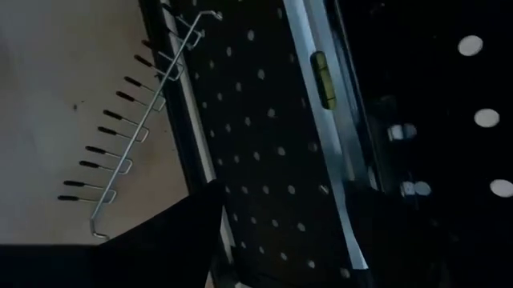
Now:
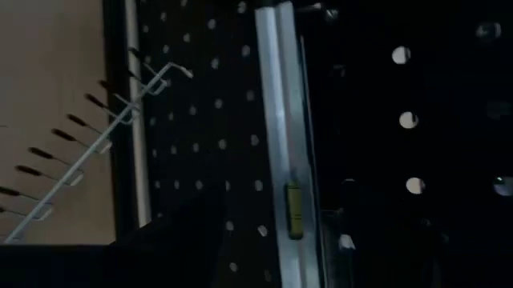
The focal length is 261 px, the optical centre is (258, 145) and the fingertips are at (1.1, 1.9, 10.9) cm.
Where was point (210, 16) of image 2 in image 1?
out of view
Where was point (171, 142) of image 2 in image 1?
[217, 90]
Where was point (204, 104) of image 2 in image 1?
[238, 42]
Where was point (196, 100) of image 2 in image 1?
[230, 41]
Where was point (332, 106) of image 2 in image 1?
out of view
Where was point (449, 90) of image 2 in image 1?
out of view
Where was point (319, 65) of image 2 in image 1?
out of view
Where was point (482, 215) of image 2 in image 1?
out of view
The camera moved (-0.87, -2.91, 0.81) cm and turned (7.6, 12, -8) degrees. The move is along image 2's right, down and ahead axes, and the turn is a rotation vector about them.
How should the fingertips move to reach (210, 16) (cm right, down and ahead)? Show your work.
Match in image 1: out of view, so can't triangulate
Depth ≈ 20.9 cm
Right of the camera = (x - centre x) * depth / focal length = (210 - 258) * 20.9 / 261 = -3.8 cm
Down from the camera = (y - centre y) * depth / focal length = (16 - 145) * 20.9 / 261 = -10.3 cm
Offset = (right, down, depth) - fingertips = (-3.8, -10.3, 20.9) - (1.1, 1.9, 10.9) = (-4.9, -12.2, 10.0) cm
Between the fingers? no
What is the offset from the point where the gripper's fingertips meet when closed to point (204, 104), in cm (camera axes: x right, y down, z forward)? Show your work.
Match in image 1: (238, 42)
Lens distortion: small
Corrected for the turn = (238, 42) rotated by (-7.6, -12, 8) degrees = (196, 72)
Shift in y = 72 - 104 = -32 px
Pixels from centre = 72 - 145 = -73 px
Depth = (focal length * move down - pixels from centre * move ahead) / shift = (261 * (-2.91) - (-73) * 0.81) / (-32) = (-759.51 - (-59.13)) / (-32) = -700.38 / (-32) = 21.9 cm
Right of the camera = (x - centre x) * depth / focal length = (204 - 258) * 21.9 / 261 = -4.5 cm
Down from the camera = (y - centre y) * depth / focal length = (104 - 145) * 21.9 / 261 = -3.4 cm
Offset = (right, down, depth) - fingertips = (-4.5, -3.4, 21.9) - (1.1, 1.9, 10.9) = (-5.6, -5.3, 11.0) cm
Between the fingers? no
